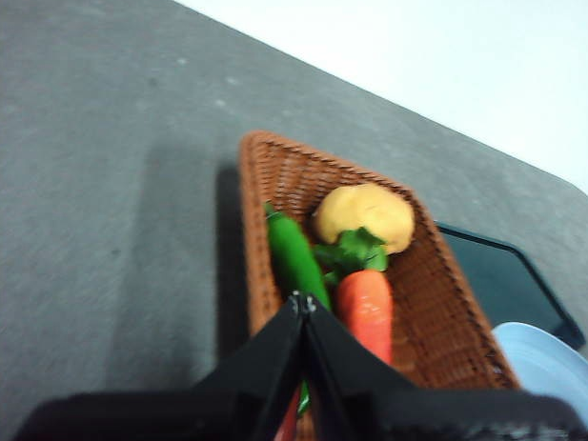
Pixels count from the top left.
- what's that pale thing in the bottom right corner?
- a light blue round dish, partly cut off
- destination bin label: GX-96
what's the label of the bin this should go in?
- it should go in the bin labelled GX-96.
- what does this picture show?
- it shows a gripper reaching over a woven basket of vegetable-like items on a grey surface.
- Give the 3D distance separating the brown wicker basket at (439, 307) and the orange-red carrot at (366, 310).
- ~8.4 centimeters
- Distance from camera: which is greater, the orange-red carrot at (366, 310) or the brown wicker basket at (439, 307)?
- the brown wicker basket
- whats closer to the camera the yellow-brown potato at (364, 216) or point (202, 363)
- point (202, 363)
- How far does the camera sit from point (135, 108)?
- ~41.8 centimeters
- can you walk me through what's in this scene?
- a brown woven basket sits on a grey surface with a few vegetable-like items in it, including a long green one, an orange-red one with a leafy top and a rounded yellowish one. a dark tray and a pale blue round item are off to the right, and black gripper fingers show at the bottom.
